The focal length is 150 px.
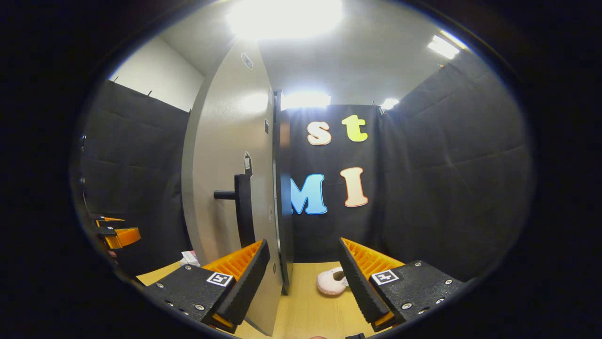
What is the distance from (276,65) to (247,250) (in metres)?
2.163

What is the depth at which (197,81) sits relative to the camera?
4.355 ft

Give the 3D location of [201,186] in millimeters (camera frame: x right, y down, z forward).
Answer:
(-97, 15, 123)

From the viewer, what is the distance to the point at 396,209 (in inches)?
29.80

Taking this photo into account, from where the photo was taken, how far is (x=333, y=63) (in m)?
1.347

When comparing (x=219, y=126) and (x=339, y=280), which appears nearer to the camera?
(x=219, y=126)

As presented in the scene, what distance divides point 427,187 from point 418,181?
0.076 metres

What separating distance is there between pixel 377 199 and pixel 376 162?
0.276 metres

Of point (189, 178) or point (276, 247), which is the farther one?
point (276, 247)

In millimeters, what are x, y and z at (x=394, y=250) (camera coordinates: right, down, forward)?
(568, 536, 671)

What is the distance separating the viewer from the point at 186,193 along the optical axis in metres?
0.109

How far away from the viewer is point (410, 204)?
0.654m

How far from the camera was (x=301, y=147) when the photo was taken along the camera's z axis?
99.9 centimetres

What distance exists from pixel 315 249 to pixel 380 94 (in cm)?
208.7

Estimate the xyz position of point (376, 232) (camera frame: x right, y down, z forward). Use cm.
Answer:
(48.7, 43.4, 81.6)

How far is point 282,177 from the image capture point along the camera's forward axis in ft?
1.466

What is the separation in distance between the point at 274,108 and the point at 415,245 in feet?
3.181

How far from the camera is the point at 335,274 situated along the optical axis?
48.3 centimetres

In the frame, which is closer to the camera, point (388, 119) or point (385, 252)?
point (385, 252)

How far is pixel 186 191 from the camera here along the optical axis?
0.109 meters

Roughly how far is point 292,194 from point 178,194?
85.9 cm

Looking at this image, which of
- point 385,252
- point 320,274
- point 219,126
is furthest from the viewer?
point 385,252

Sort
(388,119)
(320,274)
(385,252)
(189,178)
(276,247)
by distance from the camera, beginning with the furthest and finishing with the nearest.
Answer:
(388,119) → (385,252) → (320,274) → (276,247) → (189,178)
